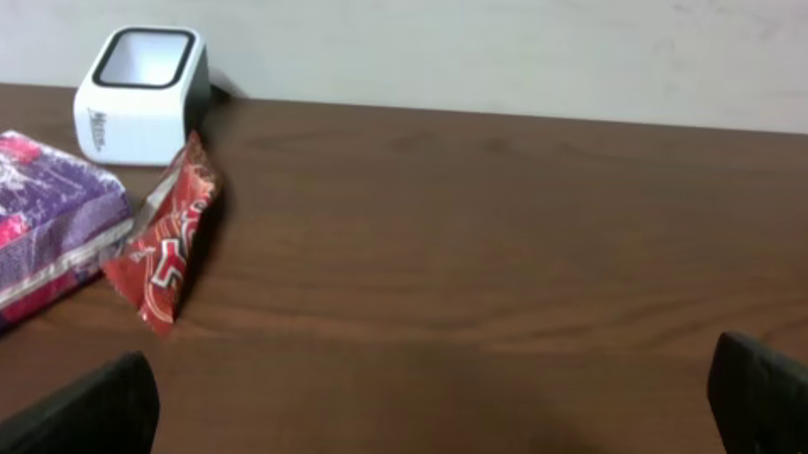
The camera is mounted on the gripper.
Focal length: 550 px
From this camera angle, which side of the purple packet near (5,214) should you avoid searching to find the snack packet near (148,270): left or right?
Left.
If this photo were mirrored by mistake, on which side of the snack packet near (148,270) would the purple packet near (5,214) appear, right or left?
Right.
